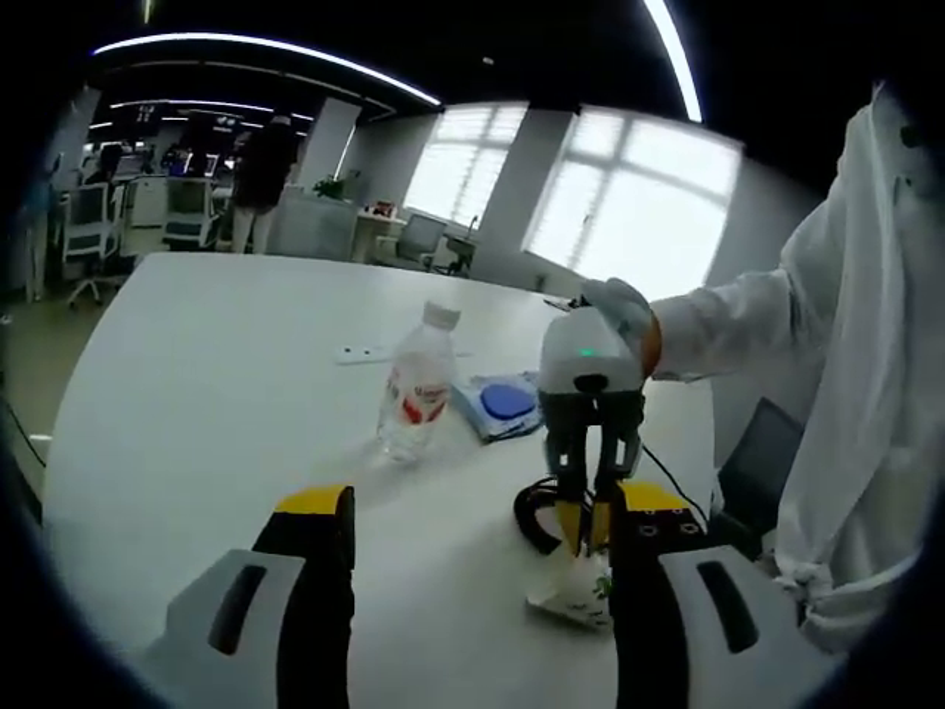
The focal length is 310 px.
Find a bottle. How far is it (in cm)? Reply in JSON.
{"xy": [415, 399], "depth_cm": 27.4}
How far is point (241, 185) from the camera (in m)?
1.574
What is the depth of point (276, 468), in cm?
23.4
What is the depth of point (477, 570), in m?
0.225
